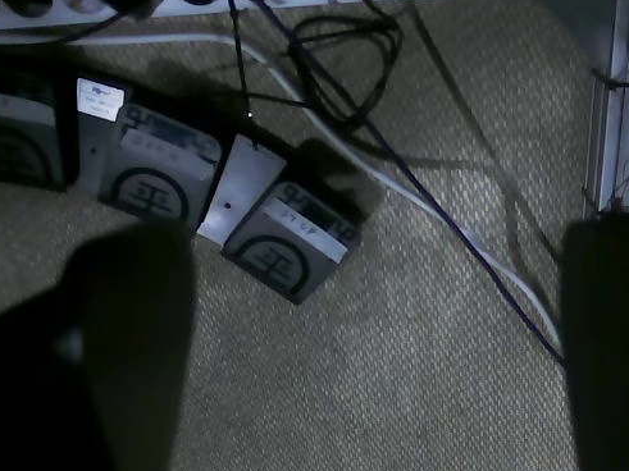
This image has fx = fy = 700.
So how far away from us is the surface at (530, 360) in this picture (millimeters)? About 647 millimeters.
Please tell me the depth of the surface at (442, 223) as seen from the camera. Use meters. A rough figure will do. About 0.61 meters.
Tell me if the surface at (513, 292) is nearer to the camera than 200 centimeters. Yes.
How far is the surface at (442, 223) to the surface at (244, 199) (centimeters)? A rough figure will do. About 17 centimeters.
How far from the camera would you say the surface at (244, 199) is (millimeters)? About 613 millimeters.
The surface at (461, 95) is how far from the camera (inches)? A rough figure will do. About 23 inches.
